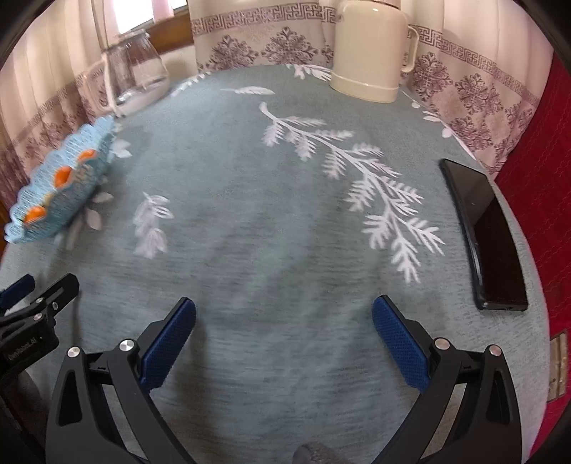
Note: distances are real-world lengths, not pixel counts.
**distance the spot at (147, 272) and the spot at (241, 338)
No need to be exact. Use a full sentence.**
The estimated distance from the spot at (241, 338) to the spot at (147, 272) is 0.08 metres.

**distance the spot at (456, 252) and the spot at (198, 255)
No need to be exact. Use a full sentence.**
The estimated distance from the spot at (198, 255) to the spot at (456, 252) is 0.19 metres.

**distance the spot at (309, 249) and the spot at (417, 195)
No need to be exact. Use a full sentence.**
The estimated distance from the spot at (417, 195) to the spot at (309, 249) is 0.11 metres.

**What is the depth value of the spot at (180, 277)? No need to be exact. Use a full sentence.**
The distance between the lens and the spot at (180, 277) is 0.13 metres.

